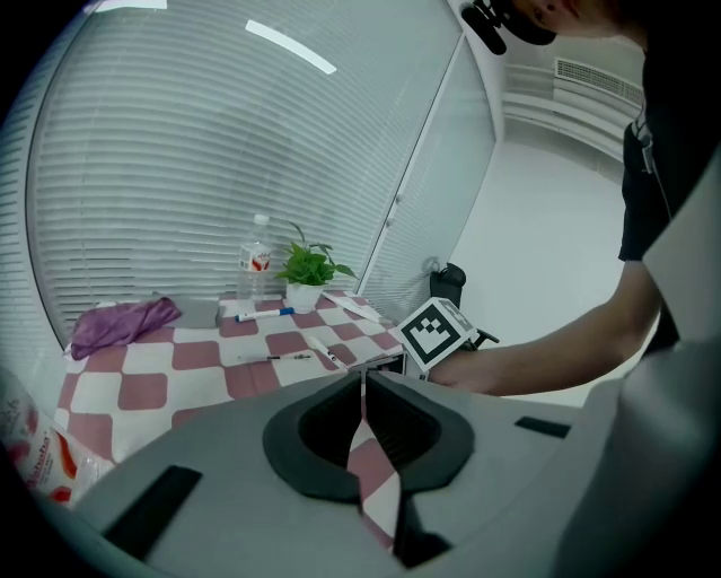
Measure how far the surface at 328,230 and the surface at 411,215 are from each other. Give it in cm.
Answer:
48.0
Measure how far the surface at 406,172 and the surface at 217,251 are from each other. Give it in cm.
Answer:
72.5
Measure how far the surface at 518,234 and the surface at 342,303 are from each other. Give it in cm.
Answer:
164.0
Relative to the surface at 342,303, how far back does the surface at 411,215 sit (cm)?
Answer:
20.9
